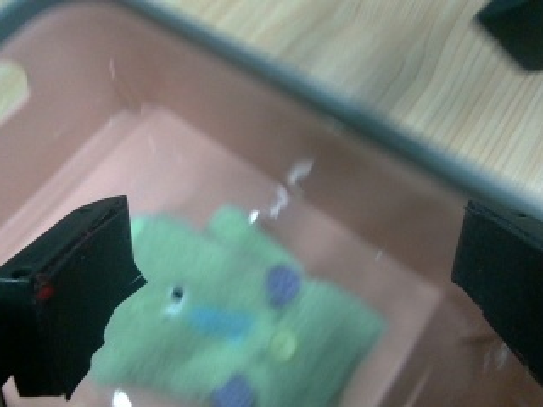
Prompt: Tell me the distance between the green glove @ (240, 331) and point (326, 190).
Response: 3.1 in

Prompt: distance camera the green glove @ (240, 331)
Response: 5.6 in

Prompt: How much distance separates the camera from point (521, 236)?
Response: 2.9 in

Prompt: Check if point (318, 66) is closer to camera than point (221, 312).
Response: no

